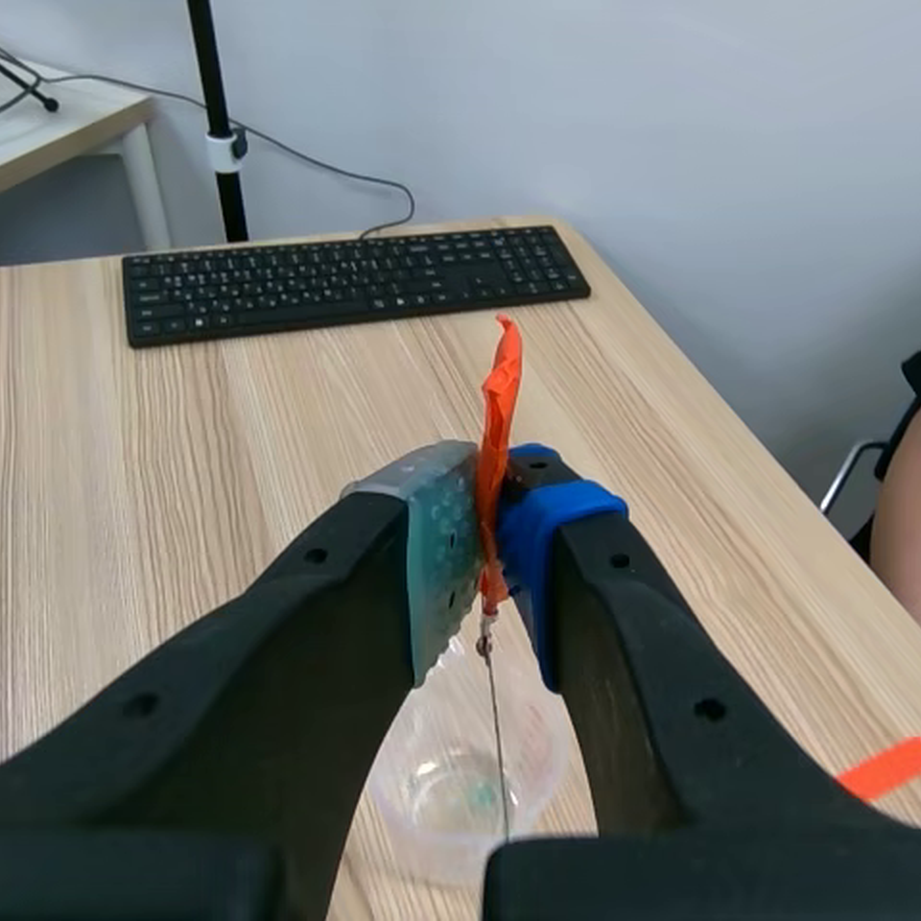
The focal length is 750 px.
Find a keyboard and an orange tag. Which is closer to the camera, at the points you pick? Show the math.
Keyboard: at (200, 296), depth ≈ 65.3 cm
Orange tag: at (495, 461), depth ≈ 12.0 cm
Comparison: 12.0 < 65.3
Closer to the camera: orange tag
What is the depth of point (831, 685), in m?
0.492
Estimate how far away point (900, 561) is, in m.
0.661
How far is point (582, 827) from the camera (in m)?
0.408
